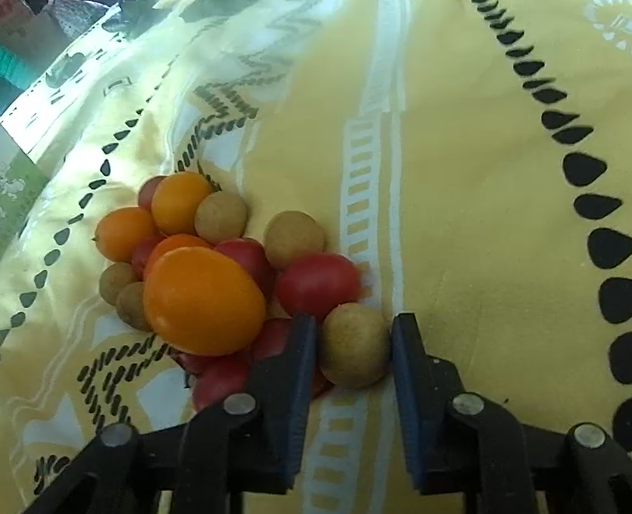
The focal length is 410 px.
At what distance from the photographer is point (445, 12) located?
0.785 feet

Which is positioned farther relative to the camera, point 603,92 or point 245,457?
point 603,92

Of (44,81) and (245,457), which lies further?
(44,81)

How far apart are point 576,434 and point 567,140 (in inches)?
4.52

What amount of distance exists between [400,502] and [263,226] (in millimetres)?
125

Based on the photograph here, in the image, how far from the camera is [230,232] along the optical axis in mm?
182

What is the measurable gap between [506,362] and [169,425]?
0.408 ft

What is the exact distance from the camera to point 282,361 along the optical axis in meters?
0.099

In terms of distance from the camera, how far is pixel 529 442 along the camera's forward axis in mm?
69

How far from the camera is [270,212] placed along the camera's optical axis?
18.0 cm

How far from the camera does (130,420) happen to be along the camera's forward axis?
0.497 feet

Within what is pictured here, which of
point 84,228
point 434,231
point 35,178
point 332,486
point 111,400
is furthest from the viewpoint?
point 35,178

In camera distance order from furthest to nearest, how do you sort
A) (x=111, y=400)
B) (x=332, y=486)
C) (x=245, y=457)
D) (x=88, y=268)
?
(x=88, y=268), (x=111, y=400), (x=332, y=486), (x=245, y=457)

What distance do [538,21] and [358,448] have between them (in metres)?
0.252

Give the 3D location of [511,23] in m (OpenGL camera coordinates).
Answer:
(0.122, 0.146, -0.201)

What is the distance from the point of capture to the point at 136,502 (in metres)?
0.062

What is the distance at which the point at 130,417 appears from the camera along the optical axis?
15.2 centimetres

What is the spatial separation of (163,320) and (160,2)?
34.33 inches

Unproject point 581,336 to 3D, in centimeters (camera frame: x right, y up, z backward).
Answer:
(7.2, -2.3, -9.3)

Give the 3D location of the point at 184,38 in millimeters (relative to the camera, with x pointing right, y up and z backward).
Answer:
(-167, 263, -423)

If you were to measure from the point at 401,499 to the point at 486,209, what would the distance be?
98 mm

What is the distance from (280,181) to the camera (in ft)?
0.609

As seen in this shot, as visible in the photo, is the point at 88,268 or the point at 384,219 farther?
the point at 88,268
